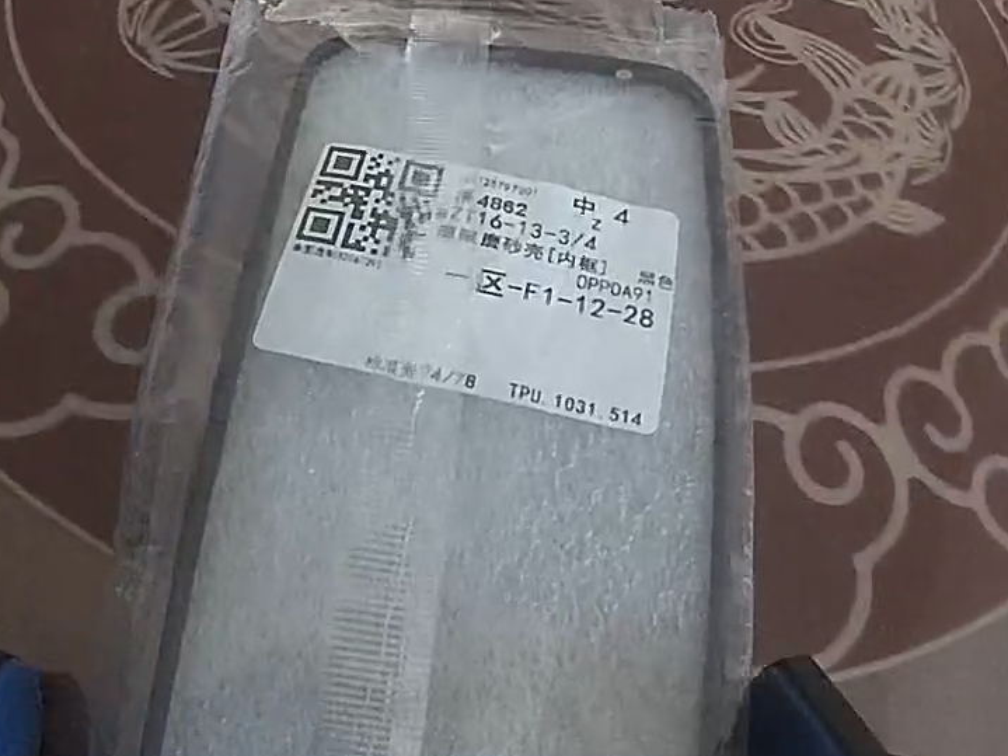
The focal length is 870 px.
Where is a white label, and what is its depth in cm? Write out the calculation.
Position in the image: (414, 272)
Edge pixels: (286, 240), (671, 325)
Size in the image = √((671 - 286)² + (325 - 240)²) = 394 px
Real size ≈ 5.8 cm
Depth = focal length · real size / size in the image = 870 · 5.8 / 394 = 12.8 cm
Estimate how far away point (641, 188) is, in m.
0.129
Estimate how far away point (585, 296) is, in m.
0.122
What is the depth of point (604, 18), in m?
0.150
